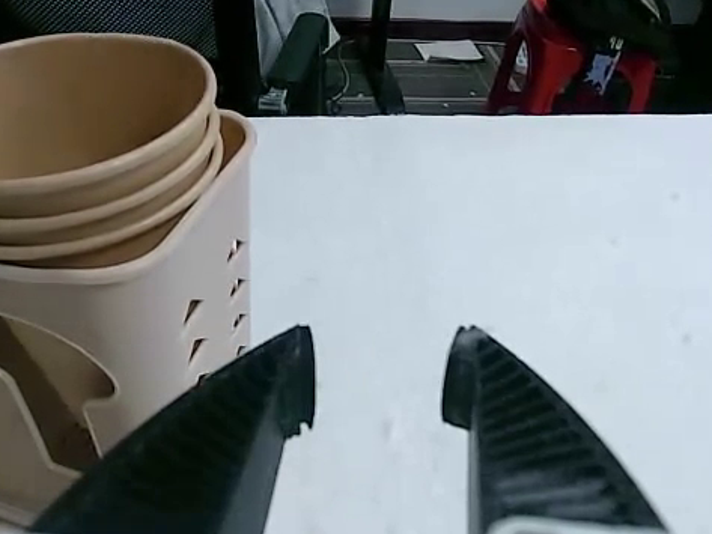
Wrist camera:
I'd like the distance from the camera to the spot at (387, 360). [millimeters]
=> Roughly 332 mm from the viewpoint.
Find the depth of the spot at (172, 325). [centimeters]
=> Maybe 17.3 cm.
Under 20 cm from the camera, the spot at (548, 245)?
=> no
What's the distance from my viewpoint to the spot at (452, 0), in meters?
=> Maybe 2.035 m.
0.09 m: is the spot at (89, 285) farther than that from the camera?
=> yes
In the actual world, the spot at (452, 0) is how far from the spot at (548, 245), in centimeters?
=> approx 182.6 cm
